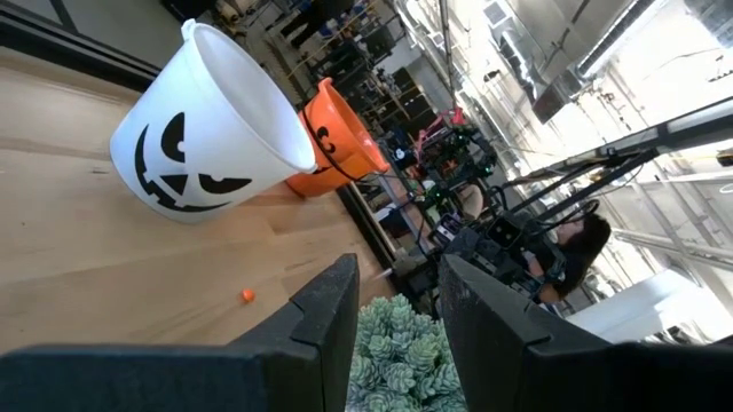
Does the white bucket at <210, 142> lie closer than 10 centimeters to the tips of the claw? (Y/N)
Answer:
N.
